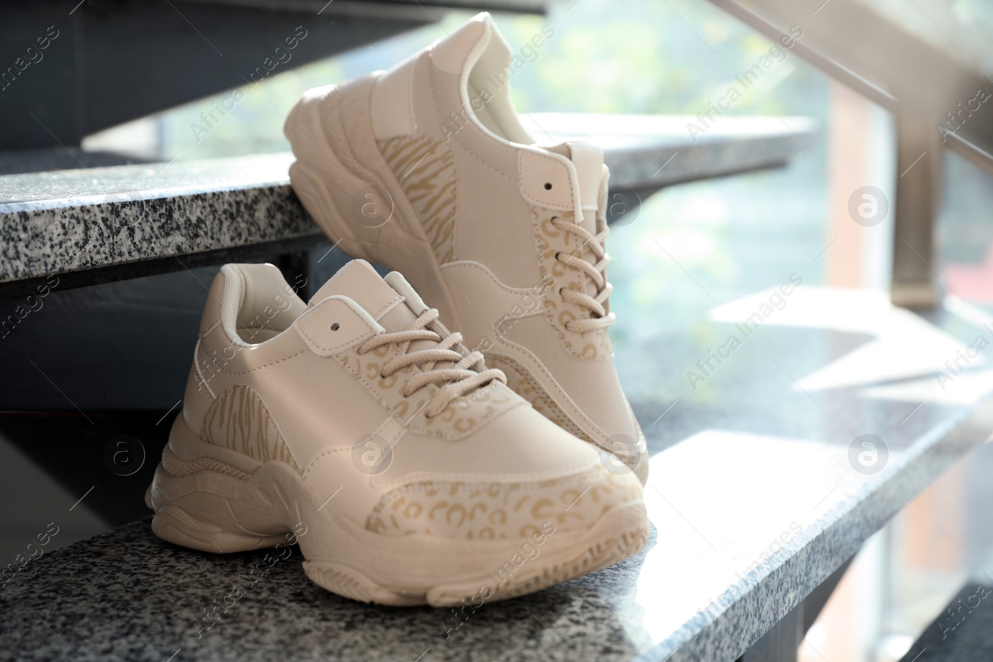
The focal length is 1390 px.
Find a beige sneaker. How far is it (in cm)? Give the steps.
Position in the image: (377, 451)
Edge pixels: (190, 379), (638, 546)
Apparent size = sqrt((638 - 190)^2 + (546 - 379)^2) = 478 px
Physical size: about 24.7 cm
Distance = focal length * physical size / apparent size = 1390 * 24.7 / 478 = 71.8 cm
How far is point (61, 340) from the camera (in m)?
0.903
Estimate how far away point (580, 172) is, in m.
0.847
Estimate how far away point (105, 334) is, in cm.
93.8
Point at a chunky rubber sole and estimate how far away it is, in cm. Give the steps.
Position in the image: (367, 552)
Edge pixels: (149, 496), (633, 552)
Apparent size = sqrt((633 - 149)^2 + (552 - 496)^2) = 487 px
Physical size: about 24.8 cm
Distance = focal length * physical size / apparent size = 1390 * 24.8 / 487 = 70.8 cm
